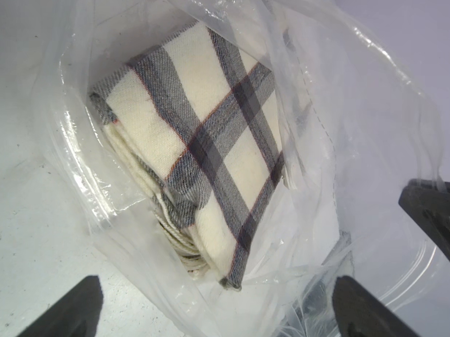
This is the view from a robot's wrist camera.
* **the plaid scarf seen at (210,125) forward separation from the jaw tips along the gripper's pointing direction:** 197 mm
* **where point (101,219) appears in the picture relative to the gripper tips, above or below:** Above
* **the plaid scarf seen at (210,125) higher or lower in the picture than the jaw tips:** Higher
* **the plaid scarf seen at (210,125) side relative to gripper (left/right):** Left
